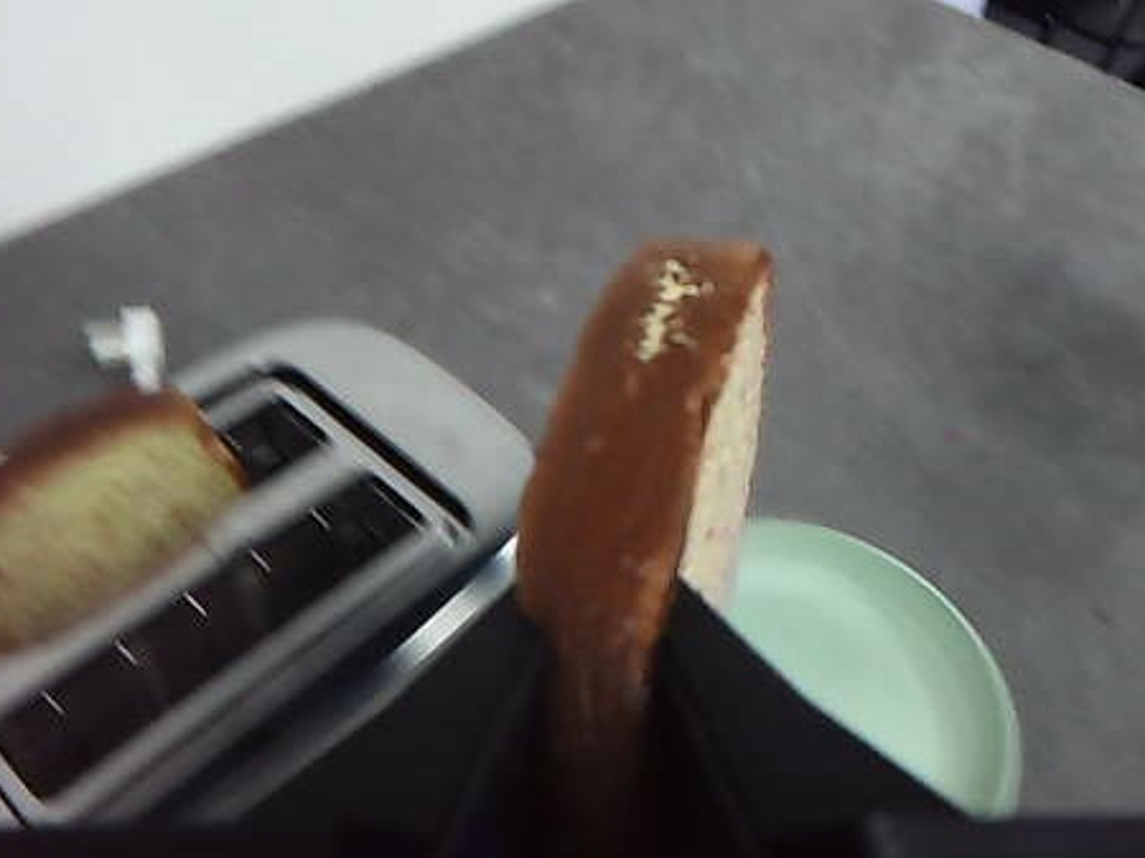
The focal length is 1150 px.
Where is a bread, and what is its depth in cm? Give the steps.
Pixel: (87, 505)
Endpoints: (10, 451), (113, 600)
Apparent size = sqrt((113 - 10)^2 + (600 - 451)^2) = 181 px
True size: about 5.7 cm
Distance = focal length * true size / apparent size = 1150 * 5.7 / 181 = 36.2 cm
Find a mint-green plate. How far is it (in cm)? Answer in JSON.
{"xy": [868, 642], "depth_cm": 57.4}
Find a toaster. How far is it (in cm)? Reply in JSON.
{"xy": [207, 683], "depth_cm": 35.2}
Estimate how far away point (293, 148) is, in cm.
83.9
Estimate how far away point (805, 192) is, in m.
0.840
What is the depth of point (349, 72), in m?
0.890
